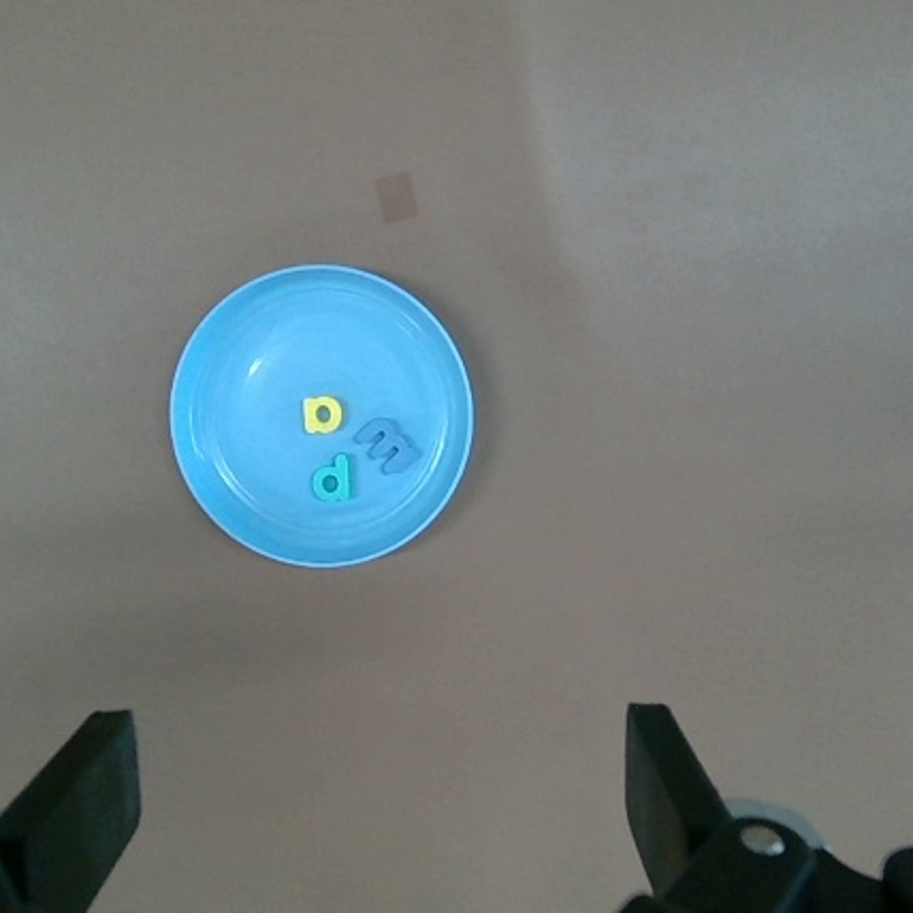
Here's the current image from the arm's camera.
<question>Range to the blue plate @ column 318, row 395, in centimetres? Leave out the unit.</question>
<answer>55.5</answer>
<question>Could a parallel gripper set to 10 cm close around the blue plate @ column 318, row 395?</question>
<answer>no</answer>
